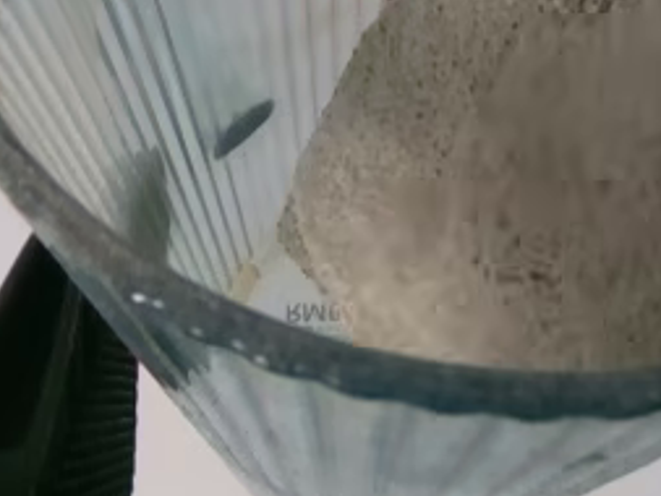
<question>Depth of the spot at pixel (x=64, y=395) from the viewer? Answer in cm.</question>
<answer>8.3 centimeters</answer>
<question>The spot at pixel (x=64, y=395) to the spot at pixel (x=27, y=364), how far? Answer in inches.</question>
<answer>0.2 inches</answer>
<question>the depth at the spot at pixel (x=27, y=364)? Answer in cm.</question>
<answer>8.5 centimeters</answer>
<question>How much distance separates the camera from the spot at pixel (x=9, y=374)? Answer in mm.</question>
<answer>84 millimeters</answer>
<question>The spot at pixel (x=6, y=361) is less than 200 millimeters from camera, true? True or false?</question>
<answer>true</answer>
